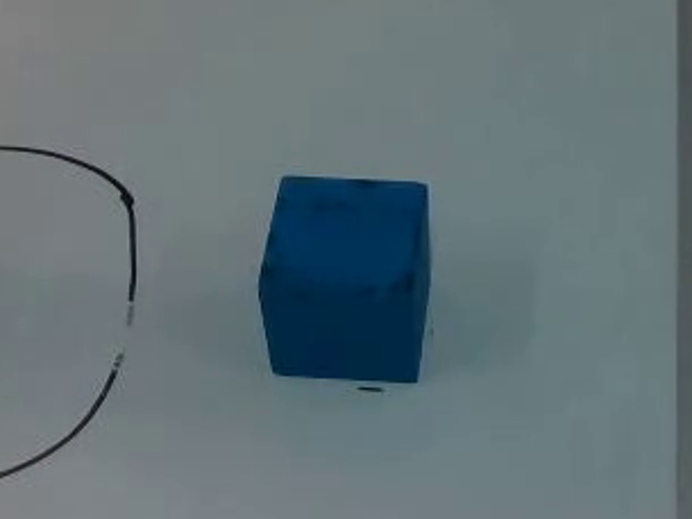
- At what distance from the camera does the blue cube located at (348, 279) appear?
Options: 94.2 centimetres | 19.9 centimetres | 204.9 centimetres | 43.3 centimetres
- 43.3 centimetres
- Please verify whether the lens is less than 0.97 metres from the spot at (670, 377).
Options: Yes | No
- Yes
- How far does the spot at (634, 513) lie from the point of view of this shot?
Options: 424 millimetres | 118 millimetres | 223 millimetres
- 424 millimetres
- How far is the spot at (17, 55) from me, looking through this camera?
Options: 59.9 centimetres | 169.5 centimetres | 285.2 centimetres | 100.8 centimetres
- 59.9 centimetres
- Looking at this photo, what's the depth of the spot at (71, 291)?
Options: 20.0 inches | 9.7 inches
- 20.0 inches
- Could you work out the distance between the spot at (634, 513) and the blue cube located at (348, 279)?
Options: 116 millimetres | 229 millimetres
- 116 millimetres
